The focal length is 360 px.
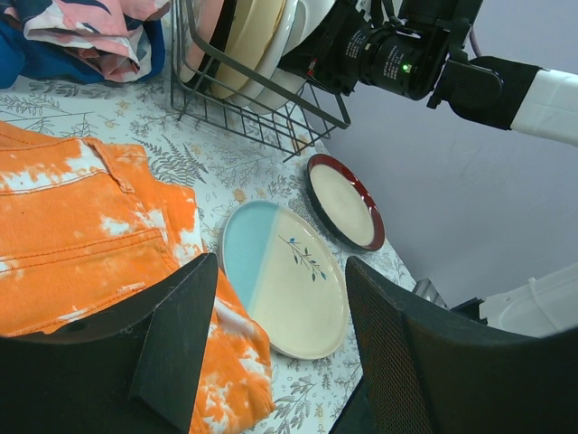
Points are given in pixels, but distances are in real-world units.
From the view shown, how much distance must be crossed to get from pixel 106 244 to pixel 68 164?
0.235 feet

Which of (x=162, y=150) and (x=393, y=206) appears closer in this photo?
(x=162, y=150)

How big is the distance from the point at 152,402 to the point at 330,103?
750 millimetres

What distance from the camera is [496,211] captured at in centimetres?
64.5

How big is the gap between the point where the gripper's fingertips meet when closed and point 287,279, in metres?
0.290

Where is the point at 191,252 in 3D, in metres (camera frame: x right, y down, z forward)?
(-0.086, 0.030, 0.333)

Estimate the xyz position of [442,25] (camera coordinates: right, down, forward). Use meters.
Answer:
(0.151, -0.182, 0.328)

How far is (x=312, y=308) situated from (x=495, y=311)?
0.213 m

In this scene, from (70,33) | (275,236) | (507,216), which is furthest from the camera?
(507,216)

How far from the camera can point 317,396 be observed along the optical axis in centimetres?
38.0

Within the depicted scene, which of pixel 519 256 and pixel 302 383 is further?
pixel 519 256

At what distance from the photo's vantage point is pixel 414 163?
70.1cm

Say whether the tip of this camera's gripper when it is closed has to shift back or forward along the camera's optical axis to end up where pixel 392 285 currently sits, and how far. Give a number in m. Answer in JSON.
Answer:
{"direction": "back", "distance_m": 0.041}

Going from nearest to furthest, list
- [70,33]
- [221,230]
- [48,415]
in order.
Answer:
[48,415] → [70,33] → [221,230]

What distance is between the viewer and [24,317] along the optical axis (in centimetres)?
20.8

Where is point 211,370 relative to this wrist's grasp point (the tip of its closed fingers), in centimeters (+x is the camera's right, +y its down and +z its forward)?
(-5.4, 10.0, 12.9)

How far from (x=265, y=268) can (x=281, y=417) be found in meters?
0.155

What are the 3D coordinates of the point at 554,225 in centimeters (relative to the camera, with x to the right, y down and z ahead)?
(46.9, 0.9, 60.1)

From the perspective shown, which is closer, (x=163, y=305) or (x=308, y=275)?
(x=163, y=305)

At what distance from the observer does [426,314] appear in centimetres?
8.3

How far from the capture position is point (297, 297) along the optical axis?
429 mm

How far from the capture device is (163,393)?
0.089m

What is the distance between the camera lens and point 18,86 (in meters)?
0.325

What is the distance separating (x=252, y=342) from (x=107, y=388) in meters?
0.277

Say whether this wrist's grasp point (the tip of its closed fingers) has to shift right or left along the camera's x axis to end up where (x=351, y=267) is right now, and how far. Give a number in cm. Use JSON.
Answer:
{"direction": "right", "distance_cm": 2.8}

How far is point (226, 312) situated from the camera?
0.325 m

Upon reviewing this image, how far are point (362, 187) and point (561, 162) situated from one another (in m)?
0.328
